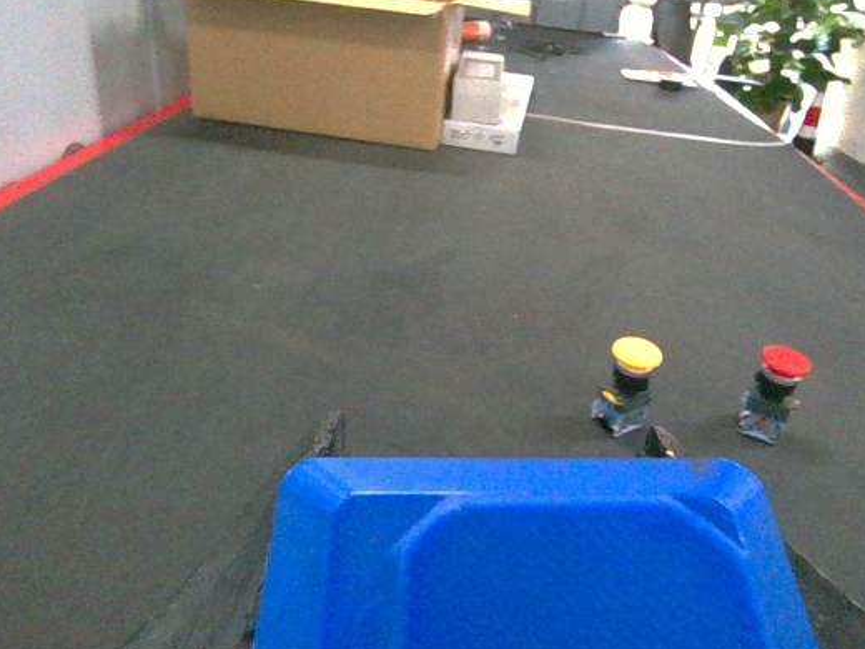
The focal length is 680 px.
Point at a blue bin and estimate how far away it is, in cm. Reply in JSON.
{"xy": [421, 569], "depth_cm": 5.8}
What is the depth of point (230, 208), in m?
0.915
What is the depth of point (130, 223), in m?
0.846
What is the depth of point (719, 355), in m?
0.699
